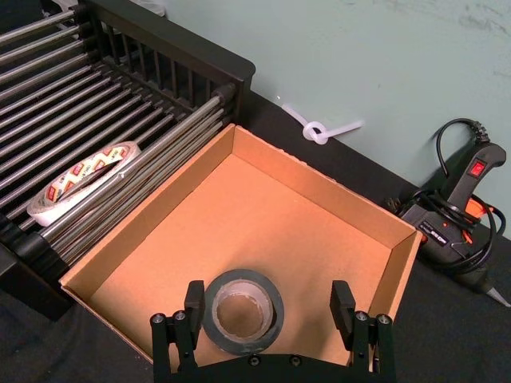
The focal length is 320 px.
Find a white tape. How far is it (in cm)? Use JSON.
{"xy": [46, 205], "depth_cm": 24.2}
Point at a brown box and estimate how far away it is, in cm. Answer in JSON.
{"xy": [245, 207], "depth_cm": 30.3}
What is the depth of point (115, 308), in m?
0.235
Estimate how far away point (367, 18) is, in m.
0.275
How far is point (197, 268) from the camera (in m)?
0.261
